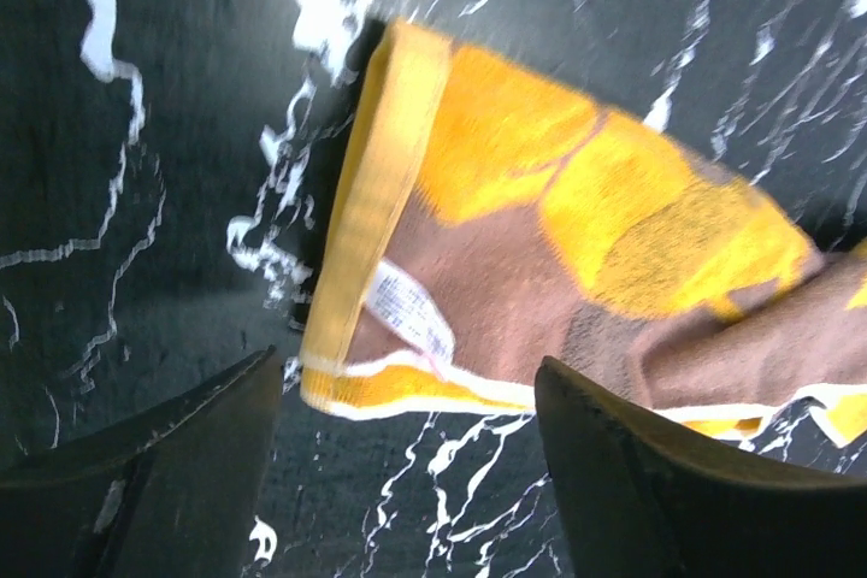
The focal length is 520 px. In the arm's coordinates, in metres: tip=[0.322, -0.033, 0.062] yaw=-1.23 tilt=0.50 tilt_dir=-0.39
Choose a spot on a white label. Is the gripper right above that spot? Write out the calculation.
White label: pixel (417, 313)
Going straight down, the gripper lands at: (380, 317)
Offset right in the image: about 0.013 m
Offset up in the image: about -0.002 m
Image right, in the arm's axes = (cos(yaw), sin(yaw)) = (cos(-1.23), sin(-1.23)) = (0.334, -0.942)
Image up, in the arm's axes = (-sin(yaw), cos(yaw)) = (0.942, 0.334)
Move = offset right * image right + offset up * image up = 0.013 * (0.334, -0.942) + (-0.002) * (0.942, 0.334) = (0.002, -0.013) m
Target = tip + move = (0.322, -0.033) + (0.002, -0.013) = (0.324, -0.046) m
Distance to move = sqrt(0.002^2 + (-0.013)^2) = 0.013 m
Lined up (within 0.02 m)? 0.013 < 0.02, so yes
